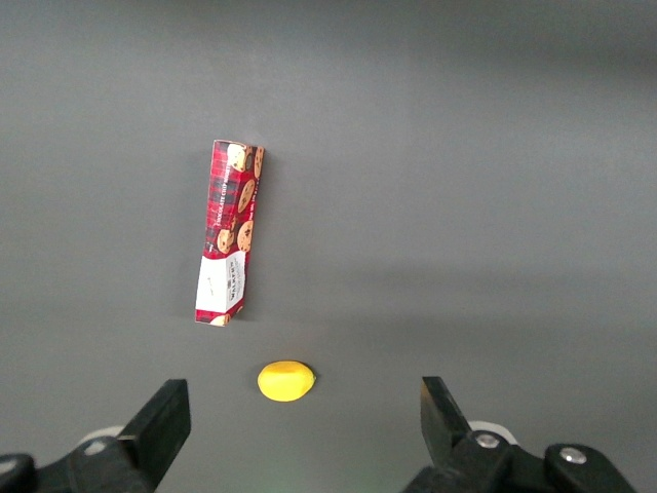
I want to know how far point (603, 277) is from the camera. 22.9 inches
Find the box. Give the pixel, then the depth in inches. (228, 232), 19.2 inches
In the actual world, point (615, 222) is how far from the lemon at (285, 381)? 20.6 inches
